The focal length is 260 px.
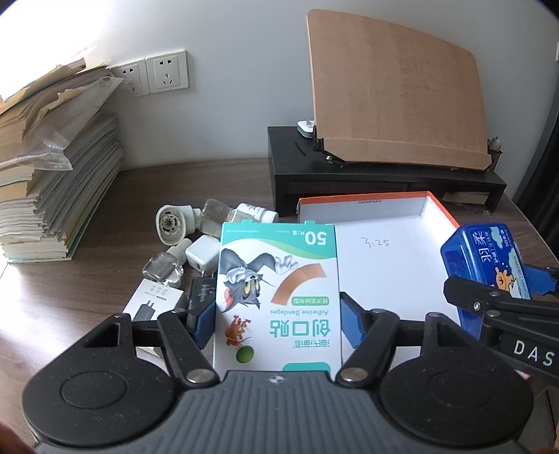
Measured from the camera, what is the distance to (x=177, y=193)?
447mm

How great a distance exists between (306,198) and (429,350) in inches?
11.82

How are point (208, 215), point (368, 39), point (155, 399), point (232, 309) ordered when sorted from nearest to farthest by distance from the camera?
point (155, 399) < point (232, 309) < point (208, 215) < point (368, 39)

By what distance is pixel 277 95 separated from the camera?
1.525ft

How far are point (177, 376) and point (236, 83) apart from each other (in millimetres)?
514

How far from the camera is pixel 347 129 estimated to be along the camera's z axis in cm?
36.4

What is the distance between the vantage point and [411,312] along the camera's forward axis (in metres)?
0.278

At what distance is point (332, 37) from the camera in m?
0.321

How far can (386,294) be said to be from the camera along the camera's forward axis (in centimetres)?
29.8

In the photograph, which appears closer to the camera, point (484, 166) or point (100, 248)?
point (100, 248)

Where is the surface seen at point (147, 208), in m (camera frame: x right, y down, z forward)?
(-0.230, -0.054, 0.417)

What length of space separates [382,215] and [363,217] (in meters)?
0.035

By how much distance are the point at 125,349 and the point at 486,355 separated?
4.43 inches

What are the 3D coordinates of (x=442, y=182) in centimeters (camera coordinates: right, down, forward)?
(27.8, -9.5, 37.2)

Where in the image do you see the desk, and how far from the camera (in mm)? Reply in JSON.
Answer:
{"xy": [88, 278], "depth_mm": 303}

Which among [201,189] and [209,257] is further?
[201,189]

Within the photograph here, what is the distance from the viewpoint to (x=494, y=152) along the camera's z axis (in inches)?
18.48

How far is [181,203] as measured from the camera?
42.5 cm
